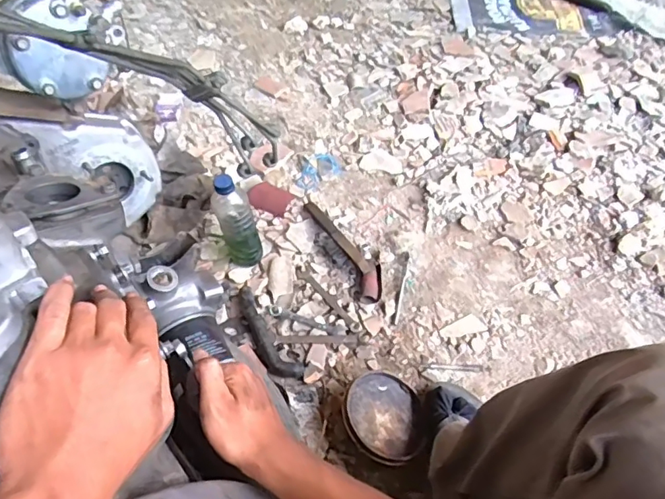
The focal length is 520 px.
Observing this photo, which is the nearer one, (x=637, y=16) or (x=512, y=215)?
(x=512, y=215)

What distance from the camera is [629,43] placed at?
1293 millimetres

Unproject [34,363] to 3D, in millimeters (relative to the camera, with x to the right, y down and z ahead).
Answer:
(-165, 63, 288)

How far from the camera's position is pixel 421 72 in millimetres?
1315

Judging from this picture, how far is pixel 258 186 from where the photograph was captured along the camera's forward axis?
3.559ft

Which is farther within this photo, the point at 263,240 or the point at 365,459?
the point at 263,240

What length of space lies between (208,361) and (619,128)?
107.4 cm

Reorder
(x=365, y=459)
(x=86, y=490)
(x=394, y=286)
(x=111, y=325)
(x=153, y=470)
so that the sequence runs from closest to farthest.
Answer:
(x=86, y=490) < (x=111, y=325) < (x=153, y=470) < (x=365, y=459) < (x=394, y=286)

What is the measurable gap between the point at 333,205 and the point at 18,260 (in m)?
0.815

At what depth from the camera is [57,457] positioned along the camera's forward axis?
275mm

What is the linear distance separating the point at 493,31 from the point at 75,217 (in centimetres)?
125.9

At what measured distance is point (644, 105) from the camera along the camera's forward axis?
116.0 cm

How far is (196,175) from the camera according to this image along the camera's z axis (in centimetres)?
109.0

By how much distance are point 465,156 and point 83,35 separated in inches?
36.08

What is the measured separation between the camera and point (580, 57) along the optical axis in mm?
1289

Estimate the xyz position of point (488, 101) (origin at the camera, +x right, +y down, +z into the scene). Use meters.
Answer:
(0.371, -0.350, 1.233)

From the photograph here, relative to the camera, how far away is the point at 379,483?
2.436ft

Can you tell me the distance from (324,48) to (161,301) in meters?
1.079

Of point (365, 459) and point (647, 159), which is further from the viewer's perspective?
point (647, 159)

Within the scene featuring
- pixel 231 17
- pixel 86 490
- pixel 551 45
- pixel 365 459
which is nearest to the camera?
pixel 86 490

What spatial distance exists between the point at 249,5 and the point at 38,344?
147.9 cm

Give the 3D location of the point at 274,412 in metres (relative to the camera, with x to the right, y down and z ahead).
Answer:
(-0.051, 0.144, 0.456)

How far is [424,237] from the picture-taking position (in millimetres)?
1022
